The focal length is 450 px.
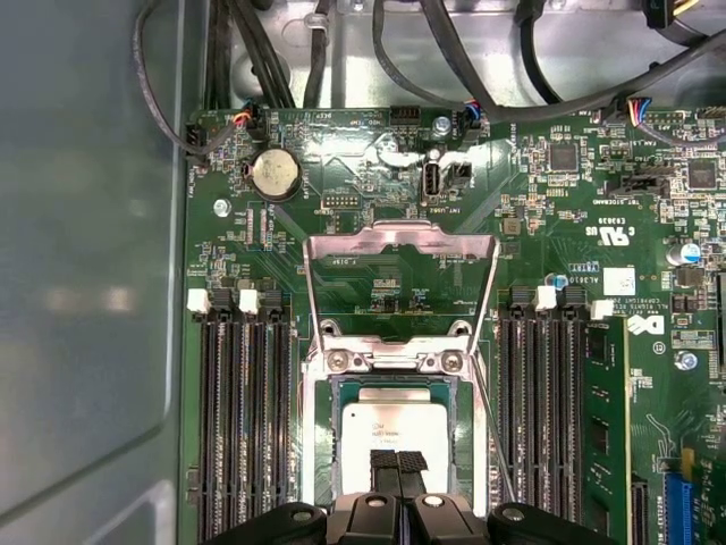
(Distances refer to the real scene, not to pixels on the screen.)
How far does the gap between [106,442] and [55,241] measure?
0.218ft

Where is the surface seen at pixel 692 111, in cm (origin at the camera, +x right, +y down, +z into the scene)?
(14.1, -7.2, 19.0)

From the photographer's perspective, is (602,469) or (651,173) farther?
(651,173)

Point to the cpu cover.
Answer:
(403,237)

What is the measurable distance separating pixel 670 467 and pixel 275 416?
0.164 meters

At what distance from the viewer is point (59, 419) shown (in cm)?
12.1

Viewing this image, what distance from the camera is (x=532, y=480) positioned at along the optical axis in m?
0.182

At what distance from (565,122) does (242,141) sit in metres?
0.140

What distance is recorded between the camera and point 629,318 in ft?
0.611

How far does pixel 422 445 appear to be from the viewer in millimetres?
177

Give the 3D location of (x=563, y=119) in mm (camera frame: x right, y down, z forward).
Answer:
(86, -69, 192)

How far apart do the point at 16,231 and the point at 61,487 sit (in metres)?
0.071

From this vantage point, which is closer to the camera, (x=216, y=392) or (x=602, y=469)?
(x=602, y=469)

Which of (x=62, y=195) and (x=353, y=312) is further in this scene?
(x=353, y=312)

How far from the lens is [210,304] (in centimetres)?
18.0

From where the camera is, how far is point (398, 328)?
189mm

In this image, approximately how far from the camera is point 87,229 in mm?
133

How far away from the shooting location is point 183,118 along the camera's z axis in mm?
192
